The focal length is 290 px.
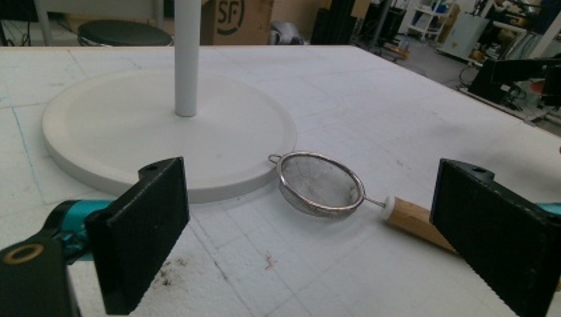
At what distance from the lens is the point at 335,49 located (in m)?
0.646

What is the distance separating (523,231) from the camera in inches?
2.51

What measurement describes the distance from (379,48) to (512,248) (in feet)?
12.686

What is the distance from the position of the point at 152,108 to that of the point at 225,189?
0.118 meters

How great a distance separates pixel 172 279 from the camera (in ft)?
0.495

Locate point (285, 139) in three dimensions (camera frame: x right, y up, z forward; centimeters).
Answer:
(0.5, 1.8, 26.8)

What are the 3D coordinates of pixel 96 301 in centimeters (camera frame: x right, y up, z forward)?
(-8.5, -6.6, 13.3)

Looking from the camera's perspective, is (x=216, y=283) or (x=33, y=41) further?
(x=33, y=41)

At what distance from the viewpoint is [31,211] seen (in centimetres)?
16.5

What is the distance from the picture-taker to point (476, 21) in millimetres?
4199

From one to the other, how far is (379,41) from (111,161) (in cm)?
394.8

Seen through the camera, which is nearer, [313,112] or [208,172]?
[208,172]

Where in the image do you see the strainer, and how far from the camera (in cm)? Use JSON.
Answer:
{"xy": [319, 184], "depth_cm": 24.1}

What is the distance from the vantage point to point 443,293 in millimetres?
179

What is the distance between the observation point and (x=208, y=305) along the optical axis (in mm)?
144

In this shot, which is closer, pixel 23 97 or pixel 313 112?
pixel 23 97

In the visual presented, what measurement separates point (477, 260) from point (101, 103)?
281mm

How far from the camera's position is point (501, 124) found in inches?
18.88
